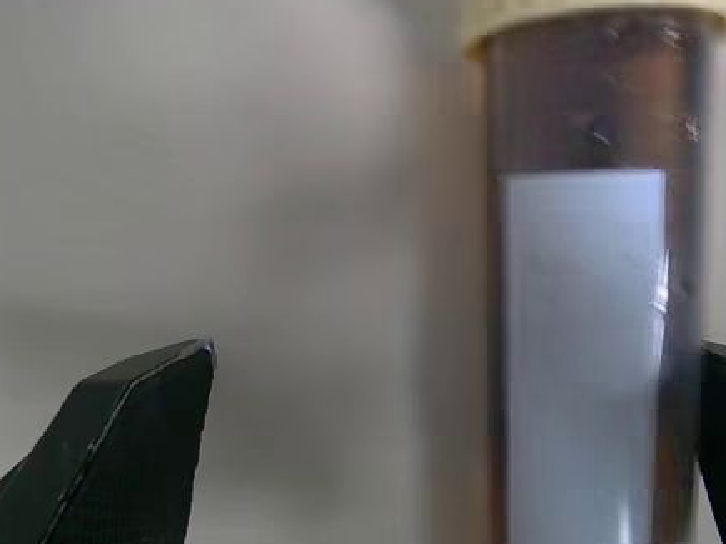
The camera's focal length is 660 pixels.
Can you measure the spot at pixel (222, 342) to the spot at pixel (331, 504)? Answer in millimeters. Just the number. 32
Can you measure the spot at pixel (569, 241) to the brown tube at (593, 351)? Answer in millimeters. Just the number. 13
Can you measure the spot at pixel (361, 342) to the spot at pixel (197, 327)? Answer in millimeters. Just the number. 26
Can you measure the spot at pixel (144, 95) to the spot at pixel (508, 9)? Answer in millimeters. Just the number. 57
